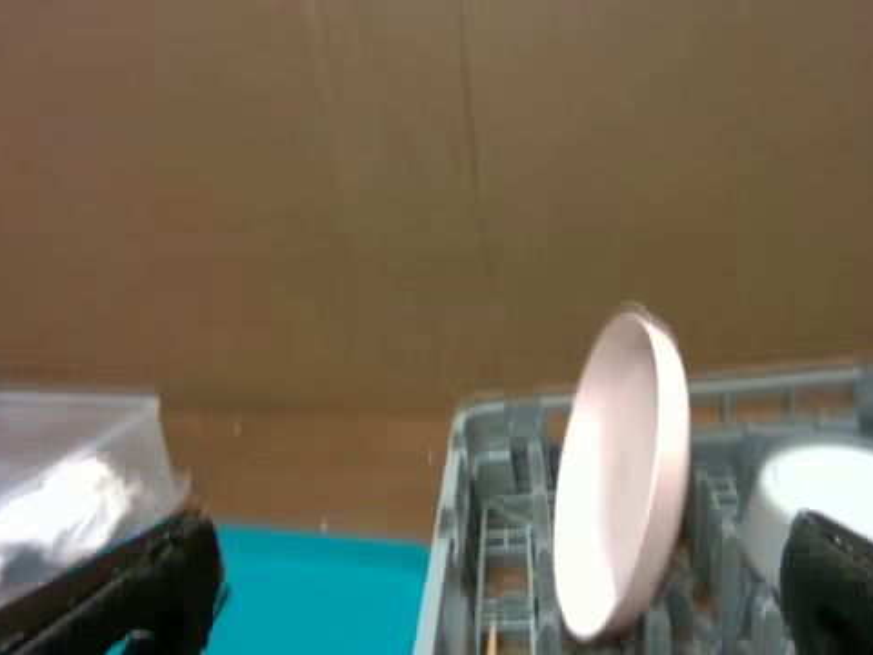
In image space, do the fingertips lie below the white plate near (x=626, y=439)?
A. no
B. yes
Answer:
B
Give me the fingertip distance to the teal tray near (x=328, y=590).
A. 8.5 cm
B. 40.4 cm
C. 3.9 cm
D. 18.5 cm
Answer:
B
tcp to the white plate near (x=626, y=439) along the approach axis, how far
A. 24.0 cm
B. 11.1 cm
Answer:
A
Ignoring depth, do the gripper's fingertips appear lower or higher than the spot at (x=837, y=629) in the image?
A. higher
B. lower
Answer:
A
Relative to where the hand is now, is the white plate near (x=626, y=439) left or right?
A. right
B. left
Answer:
A
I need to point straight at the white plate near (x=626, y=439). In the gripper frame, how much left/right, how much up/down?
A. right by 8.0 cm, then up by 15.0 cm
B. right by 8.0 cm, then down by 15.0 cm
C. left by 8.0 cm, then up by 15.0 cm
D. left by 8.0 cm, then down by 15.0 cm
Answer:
B
